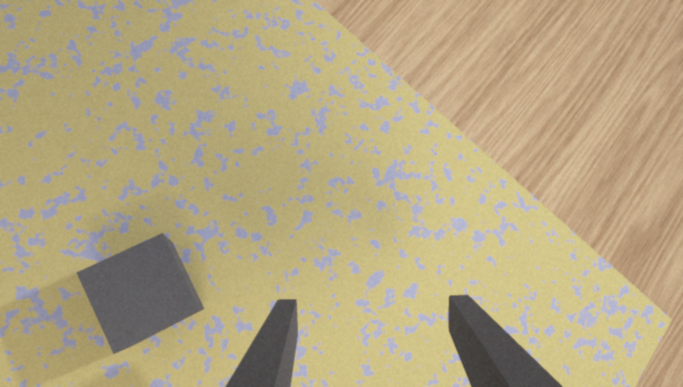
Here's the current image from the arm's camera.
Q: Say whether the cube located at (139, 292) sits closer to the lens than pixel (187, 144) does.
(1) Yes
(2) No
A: 1
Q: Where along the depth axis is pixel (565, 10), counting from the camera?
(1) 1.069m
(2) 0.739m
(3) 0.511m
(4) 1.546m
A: 1
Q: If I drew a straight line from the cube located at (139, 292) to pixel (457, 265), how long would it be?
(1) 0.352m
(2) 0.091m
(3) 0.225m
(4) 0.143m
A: 4
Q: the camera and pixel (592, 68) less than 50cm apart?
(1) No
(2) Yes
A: 1
